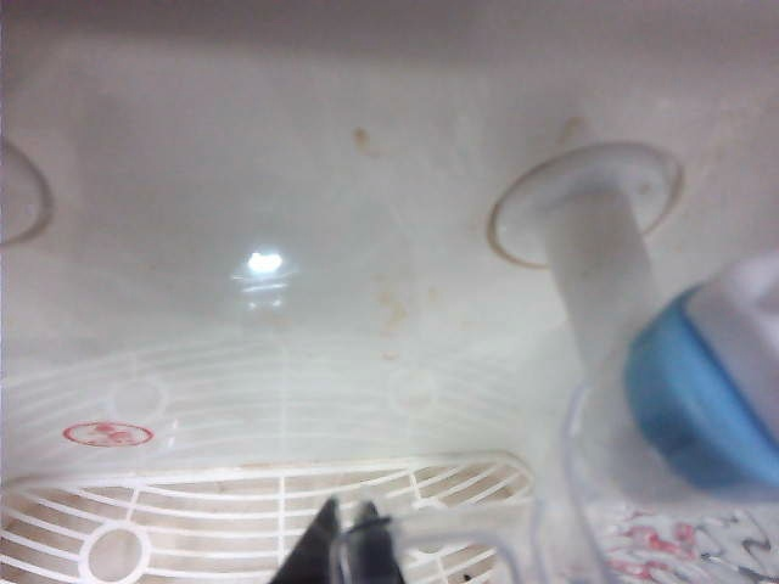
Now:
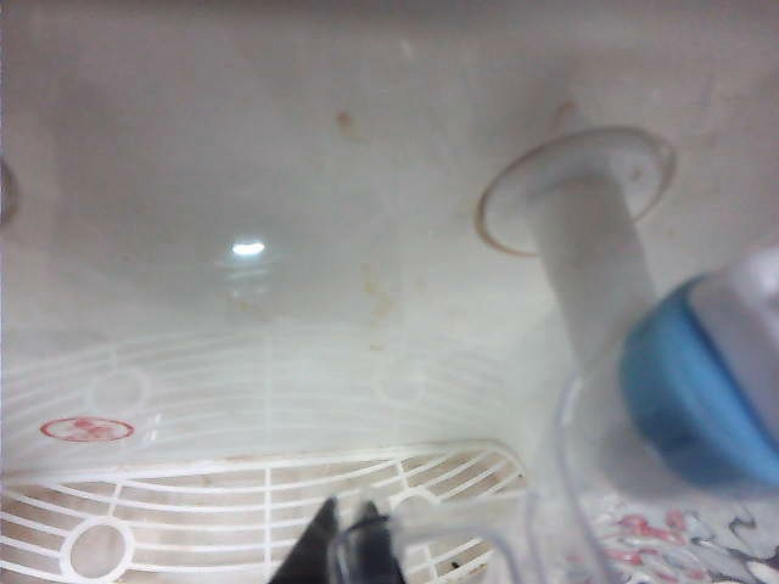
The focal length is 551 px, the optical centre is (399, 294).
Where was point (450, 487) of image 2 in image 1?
[462, 498]
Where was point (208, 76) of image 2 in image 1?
[234, 94]
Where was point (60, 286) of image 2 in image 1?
[88, 292]
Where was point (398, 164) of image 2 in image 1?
[412, 178]
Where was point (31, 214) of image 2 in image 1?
[64, 224]
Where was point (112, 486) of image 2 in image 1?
[130, 491]
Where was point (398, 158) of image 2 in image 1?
[412, 172]
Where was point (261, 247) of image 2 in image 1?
[279, 259]
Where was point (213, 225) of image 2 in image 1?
[235, 235]
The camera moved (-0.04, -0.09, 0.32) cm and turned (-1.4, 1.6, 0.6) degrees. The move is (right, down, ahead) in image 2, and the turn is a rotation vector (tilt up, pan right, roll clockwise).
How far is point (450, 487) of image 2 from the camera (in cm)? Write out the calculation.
Match in image 1: (462, 498)
Lens distortion: small
Without the rotation = (462, 498) rotated by (1.4, -1.6, -0.6) degrees = (448, 482)
Shift in y = 482 − 487 = -5 px, too small to triangulate
Estimated depth ≈ 24.4 cm
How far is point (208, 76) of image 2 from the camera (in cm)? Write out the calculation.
Match in image 1: (234, 94)
Lens distortion: small
Without the rotation = (234, 94) rotated by (1.4, -1.6, -0.6) degrees = (213, 79)
Shift in x = 213 − 208 = 5 px, too small to triangulate
Estimated depth ≈ 7.0 cm
